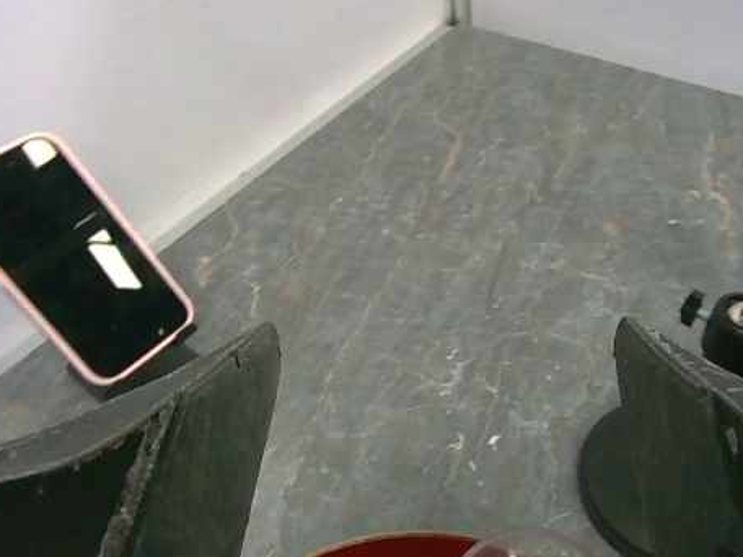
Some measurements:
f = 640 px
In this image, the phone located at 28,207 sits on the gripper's left.
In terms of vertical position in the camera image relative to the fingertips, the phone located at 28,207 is further up.
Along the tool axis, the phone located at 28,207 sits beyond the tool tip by 18.3cm.
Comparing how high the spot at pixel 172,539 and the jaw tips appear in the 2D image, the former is lower.
